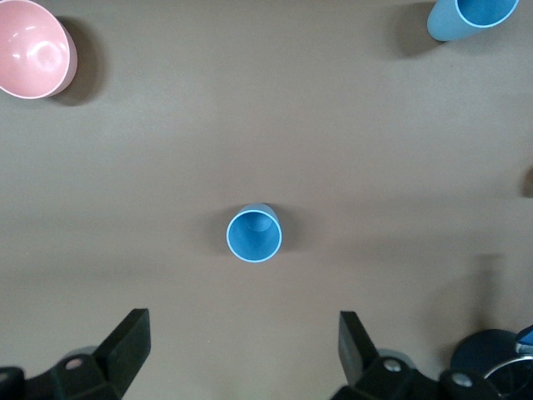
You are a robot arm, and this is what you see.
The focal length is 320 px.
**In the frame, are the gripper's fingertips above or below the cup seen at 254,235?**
Below.

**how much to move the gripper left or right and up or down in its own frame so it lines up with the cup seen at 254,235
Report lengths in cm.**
1.0 cm to the left and 4.2 cm down.

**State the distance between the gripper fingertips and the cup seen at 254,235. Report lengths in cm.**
38.3 cm.

